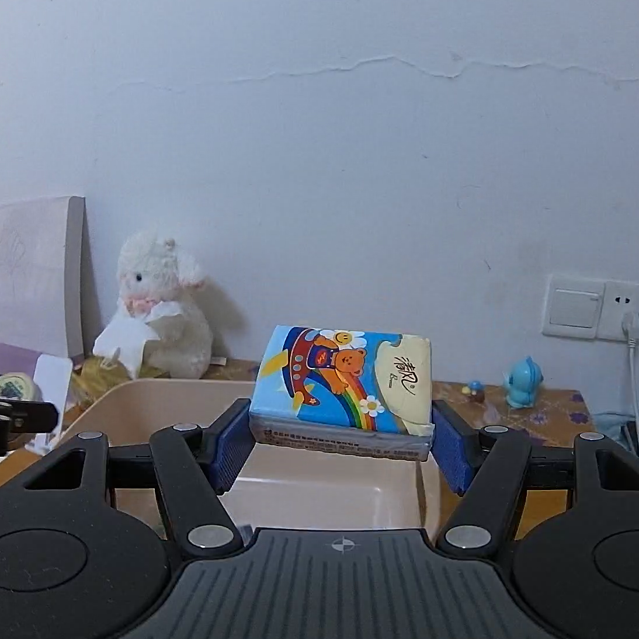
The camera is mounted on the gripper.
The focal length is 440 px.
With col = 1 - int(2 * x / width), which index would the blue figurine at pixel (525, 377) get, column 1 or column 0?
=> column 0
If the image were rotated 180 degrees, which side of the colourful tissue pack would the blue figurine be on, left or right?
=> left
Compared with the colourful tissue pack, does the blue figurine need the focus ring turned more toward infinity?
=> yes
